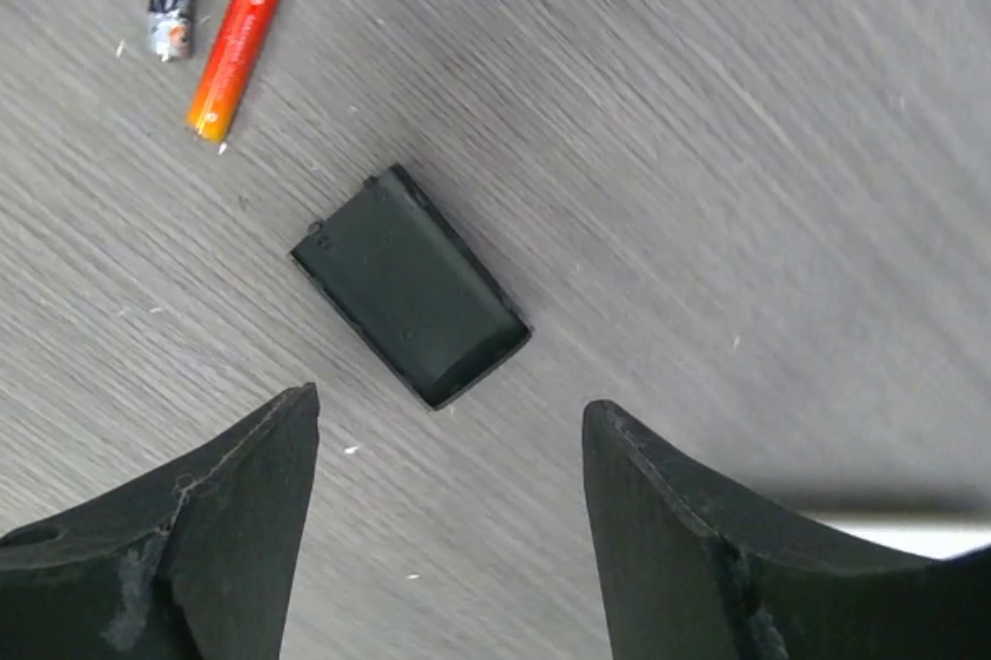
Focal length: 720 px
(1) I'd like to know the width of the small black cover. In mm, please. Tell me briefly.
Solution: 40 mm wide.
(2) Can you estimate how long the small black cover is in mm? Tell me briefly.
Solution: About 64 mm.
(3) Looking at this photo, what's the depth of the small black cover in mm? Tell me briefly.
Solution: Depth: 203 mm.
